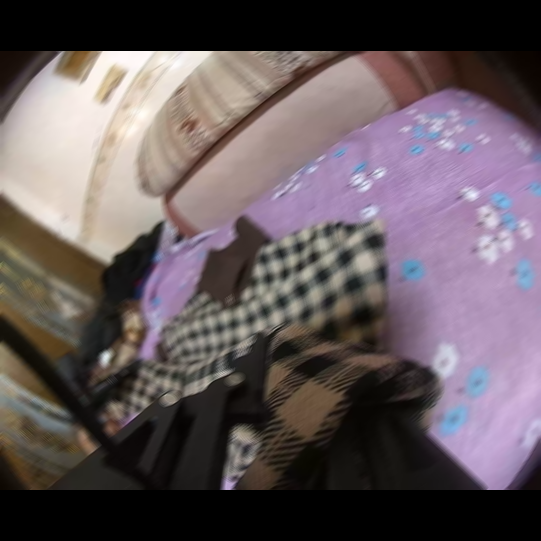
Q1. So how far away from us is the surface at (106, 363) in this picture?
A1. 18.0 inches.

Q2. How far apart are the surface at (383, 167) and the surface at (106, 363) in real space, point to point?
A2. 31.6 inches.

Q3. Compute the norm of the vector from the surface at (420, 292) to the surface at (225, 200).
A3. 19.1 inches.

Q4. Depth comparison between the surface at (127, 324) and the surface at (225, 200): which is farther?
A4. The surface at (127, 324).

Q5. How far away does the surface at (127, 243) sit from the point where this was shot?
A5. 42.3 inches.

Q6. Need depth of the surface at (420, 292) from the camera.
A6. 5.7 inches.

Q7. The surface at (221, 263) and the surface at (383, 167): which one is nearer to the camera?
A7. The surface at (383, 167).

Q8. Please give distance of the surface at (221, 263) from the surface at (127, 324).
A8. 19.8 inches.

